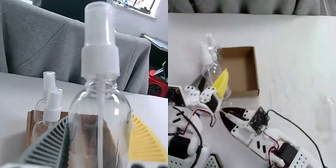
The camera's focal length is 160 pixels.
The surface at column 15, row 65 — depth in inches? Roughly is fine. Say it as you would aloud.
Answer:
twenty-one inches
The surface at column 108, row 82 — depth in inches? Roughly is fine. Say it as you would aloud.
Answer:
four inches
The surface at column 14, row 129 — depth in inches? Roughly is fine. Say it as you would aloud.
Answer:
fourteen inches
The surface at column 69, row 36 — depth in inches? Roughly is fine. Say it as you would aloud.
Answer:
nineteen inches
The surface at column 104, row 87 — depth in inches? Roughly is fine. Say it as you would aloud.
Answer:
four inches
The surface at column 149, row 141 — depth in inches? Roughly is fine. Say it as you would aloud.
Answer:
three inches
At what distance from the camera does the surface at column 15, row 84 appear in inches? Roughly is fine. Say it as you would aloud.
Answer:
nineteen inches
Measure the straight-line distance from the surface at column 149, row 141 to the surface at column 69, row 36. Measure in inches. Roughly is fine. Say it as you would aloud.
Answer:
eighteen inches
